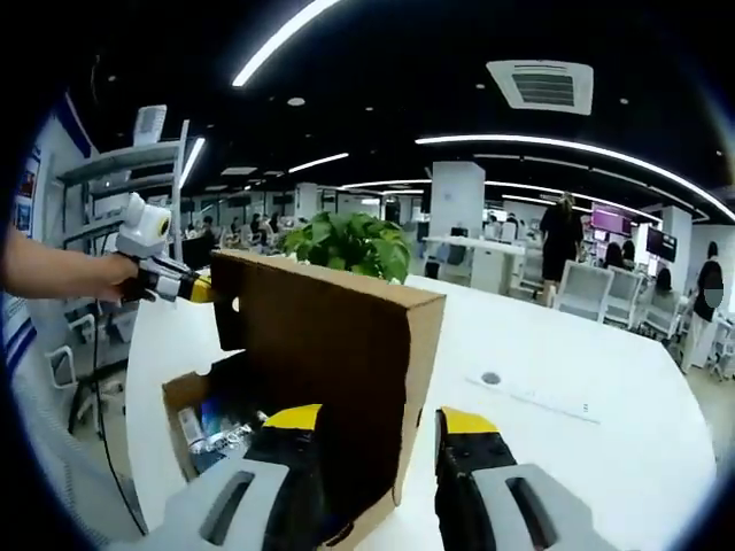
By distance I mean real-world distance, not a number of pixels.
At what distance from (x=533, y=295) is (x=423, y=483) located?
123.70 inches

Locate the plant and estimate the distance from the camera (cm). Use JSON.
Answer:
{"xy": [345, 243], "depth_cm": 58.9}

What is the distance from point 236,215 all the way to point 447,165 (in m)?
5.445

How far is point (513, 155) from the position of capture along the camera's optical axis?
3923mm

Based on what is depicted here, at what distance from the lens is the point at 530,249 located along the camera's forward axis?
2539mm

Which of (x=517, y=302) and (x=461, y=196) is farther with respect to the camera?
(x=461, y=196)

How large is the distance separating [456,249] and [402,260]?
432.1 cm

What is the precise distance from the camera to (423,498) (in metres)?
0.200

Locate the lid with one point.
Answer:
(322,344)

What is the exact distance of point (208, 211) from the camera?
16.072 feet

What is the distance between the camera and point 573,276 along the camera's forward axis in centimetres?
144.2

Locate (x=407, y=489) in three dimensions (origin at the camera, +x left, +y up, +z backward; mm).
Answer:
(-33, -226, -214)

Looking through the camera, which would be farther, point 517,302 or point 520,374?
point 517,302

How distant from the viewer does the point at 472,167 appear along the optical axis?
15.776 ft

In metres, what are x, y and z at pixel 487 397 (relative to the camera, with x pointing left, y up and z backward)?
(-0.191, -0.180, -0.367)

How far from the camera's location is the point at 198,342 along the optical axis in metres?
0.486

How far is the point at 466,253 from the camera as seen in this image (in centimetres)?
463.8

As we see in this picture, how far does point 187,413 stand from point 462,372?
48.3cm

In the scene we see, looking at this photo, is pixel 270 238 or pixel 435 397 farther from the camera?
pixel 270 238
